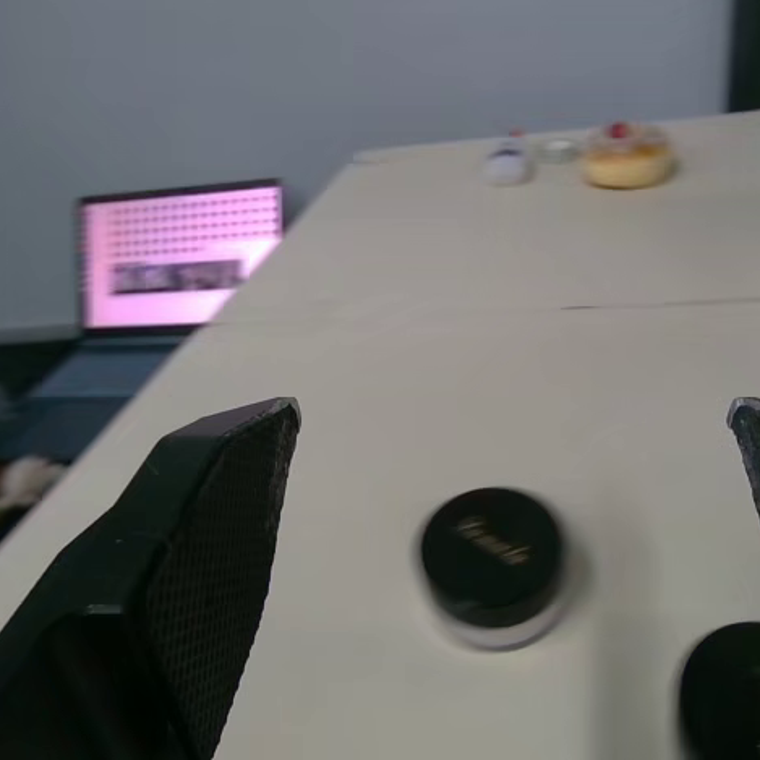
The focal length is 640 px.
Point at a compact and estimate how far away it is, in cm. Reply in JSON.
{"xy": [495, 542], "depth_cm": 21.8}
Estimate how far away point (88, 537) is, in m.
0.062
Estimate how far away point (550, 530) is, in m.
0.219
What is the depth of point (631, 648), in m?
0.202
